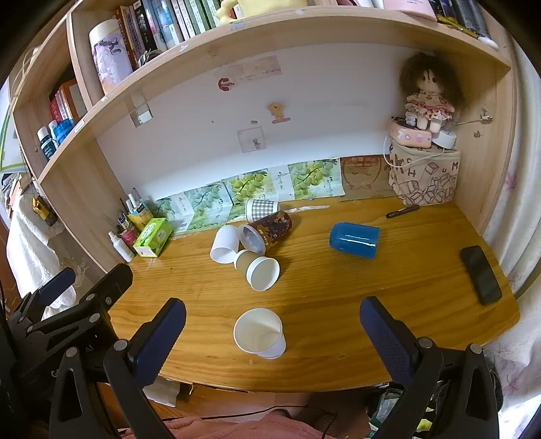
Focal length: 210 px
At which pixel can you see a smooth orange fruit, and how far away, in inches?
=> I don't see the smooth orange fruit anywhere in the frame.
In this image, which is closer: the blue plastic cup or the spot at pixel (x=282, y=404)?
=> the blue plastic cup
